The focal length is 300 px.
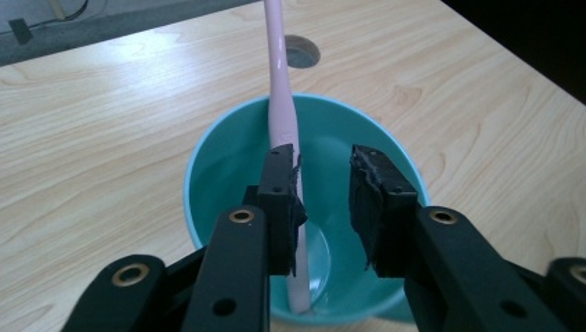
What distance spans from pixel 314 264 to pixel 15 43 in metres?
1.395

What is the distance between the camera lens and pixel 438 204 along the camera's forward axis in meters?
0.236

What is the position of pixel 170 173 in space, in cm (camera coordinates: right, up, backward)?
(-8.5, -0.5, -20.7)

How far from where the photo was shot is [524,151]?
0.939 ft

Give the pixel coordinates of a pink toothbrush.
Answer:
[282, 116]

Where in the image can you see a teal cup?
[228,145]

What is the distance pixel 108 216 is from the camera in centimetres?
18.4

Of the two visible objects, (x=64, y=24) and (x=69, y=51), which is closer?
(x=69, y=51)

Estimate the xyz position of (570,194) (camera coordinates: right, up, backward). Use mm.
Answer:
(249, -25, -268)

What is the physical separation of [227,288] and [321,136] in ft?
0.339

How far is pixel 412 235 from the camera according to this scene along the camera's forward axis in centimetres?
7.5

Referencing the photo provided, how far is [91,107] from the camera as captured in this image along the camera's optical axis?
22.3 cm

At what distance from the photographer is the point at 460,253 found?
60mm

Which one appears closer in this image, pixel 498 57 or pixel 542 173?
pixel 542 173

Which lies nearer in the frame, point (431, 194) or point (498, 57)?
point (431, 194)

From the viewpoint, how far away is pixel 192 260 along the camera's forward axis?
0.069 m

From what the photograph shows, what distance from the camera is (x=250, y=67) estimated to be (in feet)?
0.908

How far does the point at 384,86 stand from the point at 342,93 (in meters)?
0.050

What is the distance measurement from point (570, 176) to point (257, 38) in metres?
0.327
